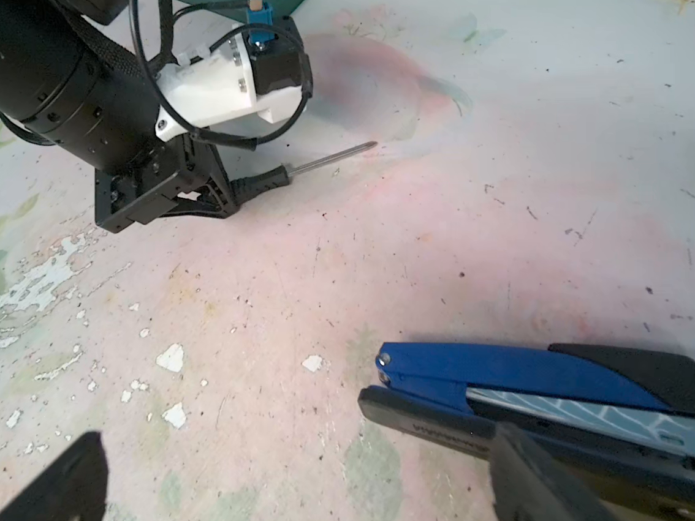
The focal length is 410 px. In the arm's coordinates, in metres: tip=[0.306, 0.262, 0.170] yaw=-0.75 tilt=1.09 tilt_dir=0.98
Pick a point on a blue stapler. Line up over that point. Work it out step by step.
Blue stapler: at (551, 395)
Where the gripper would land: (370, 483)
Offset right in the image ≈ 0.091 m
Offset up in the image ≈ 0.030 m
Image right, in the arm's axes = (cos(yaw), sin(yaw)) = (cos(-0.75), sin(-0.75)) = (0.732, -0.682)
Image up, in the arm's axes = (-sin(yaw), cos(yaw)) = (0.682, 0.732)
Move = offset right × image right + offset up × image up = 0.091 × (0.732, -0.682) + 0.030 × (0.682, 0.732) = (0.087, -0.040) m
Target = tip + move = (0.306, 0.262) + (0.087, -0.040) = (0.393, 0.222) m
Length of the move = √(0.087² + (-0.040)²) = 0.096 m
Lined up before the move (within 0.02 m)? 0.096 ≥ 0.02, so no
